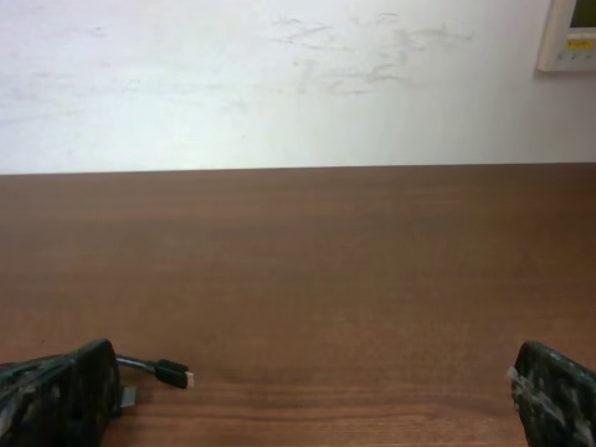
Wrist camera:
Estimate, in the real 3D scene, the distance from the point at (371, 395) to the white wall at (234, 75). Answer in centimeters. 45.0 cm
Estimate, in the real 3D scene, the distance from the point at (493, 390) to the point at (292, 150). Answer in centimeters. 42.9 cm
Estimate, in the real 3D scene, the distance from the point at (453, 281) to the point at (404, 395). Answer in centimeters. 14.1 cm
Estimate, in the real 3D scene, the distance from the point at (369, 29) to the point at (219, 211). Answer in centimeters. 30.8 cm
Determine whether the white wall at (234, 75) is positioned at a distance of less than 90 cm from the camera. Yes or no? yes
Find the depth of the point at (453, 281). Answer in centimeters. 37.7 cm
